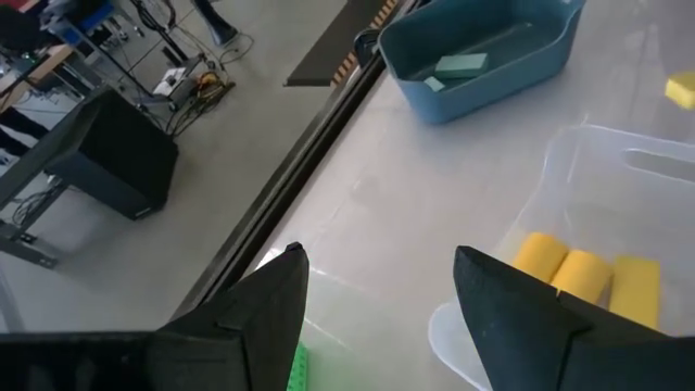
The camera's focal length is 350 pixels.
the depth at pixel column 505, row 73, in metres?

around 0.375m

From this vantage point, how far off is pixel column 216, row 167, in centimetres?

around 230.4cm

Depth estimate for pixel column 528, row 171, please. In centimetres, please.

around 34.5cm

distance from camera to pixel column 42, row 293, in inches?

around 91.9in

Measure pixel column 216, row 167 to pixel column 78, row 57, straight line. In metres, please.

around 1.345m

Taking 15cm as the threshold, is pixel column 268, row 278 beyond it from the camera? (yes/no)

no

